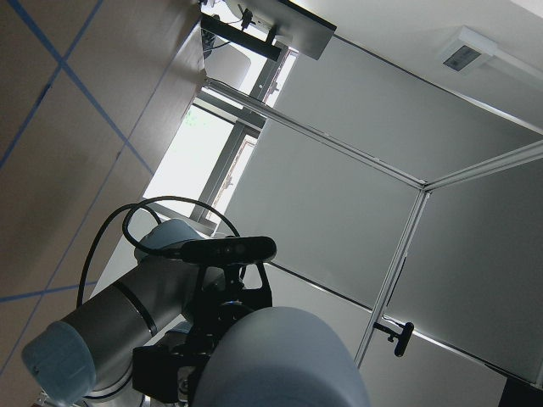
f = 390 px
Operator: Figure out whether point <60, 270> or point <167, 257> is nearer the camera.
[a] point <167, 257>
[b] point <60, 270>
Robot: a
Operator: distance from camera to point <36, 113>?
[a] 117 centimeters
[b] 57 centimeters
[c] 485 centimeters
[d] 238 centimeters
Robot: b
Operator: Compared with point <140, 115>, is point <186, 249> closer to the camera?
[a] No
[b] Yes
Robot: b
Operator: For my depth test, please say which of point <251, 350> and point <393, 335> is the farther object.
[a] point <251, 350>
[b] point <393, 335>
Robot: b
